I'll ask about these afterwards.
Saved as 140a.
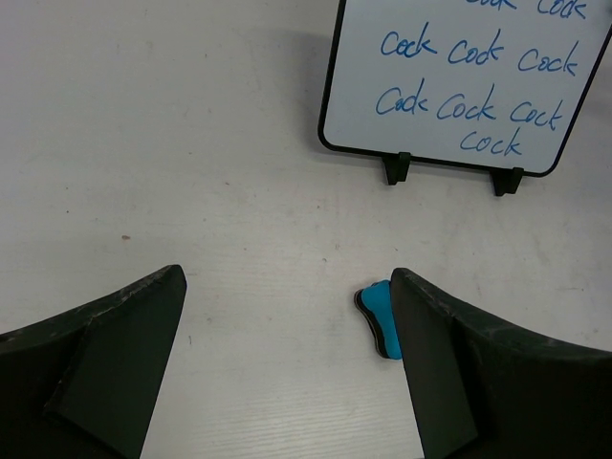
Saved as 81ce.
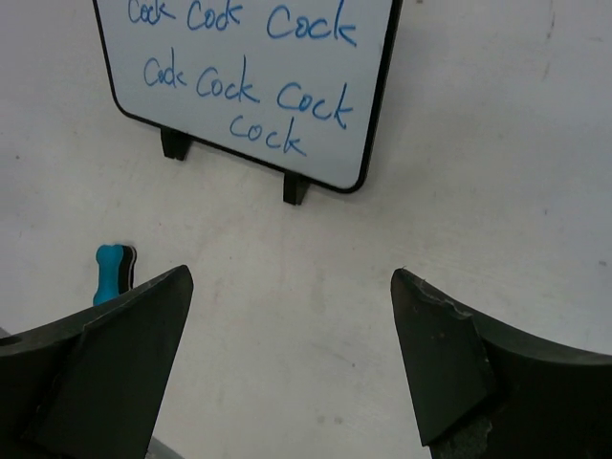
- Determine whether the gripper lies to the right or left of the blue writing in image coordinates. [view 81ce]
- right
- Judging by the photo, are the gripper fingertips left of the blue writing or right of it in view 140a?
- left
